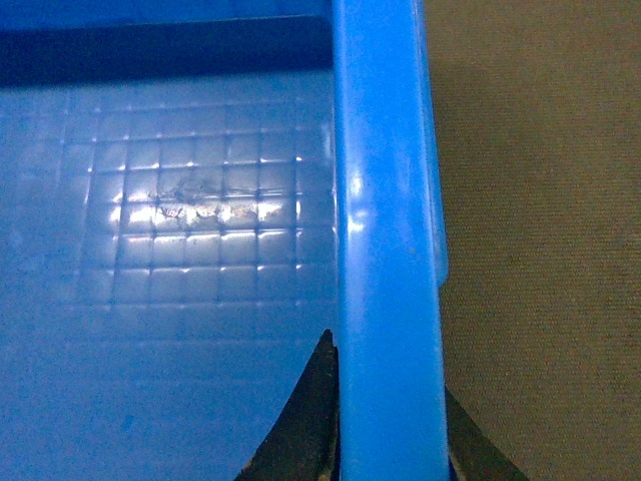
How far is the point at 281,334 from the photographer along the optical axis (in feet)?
0.712

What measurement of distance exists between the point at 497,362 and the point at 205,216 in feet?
0.604

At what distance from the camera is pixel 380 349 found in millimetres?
66

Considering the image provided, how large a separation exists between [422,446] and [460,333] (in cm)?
17.1

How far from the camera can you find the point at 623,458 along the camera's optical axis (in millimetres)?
203

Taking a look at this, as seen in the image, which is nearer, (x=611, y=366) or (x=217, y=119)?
(x=611, y=366)

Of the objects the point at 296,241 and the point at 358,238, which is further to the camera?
the point at 296,241

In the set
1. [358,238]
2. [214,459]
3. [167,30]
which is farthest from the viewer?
[167,30]

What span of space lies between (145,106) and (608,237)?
0.971 ft

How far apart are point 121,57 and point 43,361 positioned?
0.193m

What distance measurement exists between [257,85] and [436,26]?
138 mm

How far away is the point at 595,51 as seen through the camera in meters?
0.272

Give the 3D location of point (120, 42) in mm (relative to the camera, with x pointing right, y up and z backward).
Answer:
(-132, 130, -252)

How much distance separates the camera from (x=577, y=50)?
273 mm

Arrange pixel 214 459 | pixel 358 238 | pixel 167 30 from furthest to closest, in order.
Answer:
pixel 167 30 → pixel 214 459 → pixel 358 238

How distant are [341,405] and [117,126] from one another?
25.5 cm

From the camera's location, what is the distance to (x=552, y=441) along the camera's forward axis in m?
0.206

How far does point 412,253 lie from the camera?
6.7 centimetres

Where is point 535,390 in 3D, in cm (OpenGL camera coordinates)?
(11.1, -7.6, -21.3)

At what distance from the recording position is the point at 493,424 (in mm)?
210

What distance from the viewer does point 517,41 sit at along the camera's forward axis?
27.8 centimetres

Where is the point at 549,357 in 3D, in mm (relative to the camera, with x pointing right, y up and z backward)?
(120, -60, -217)

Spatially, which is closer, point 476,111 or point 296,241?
point 296,241
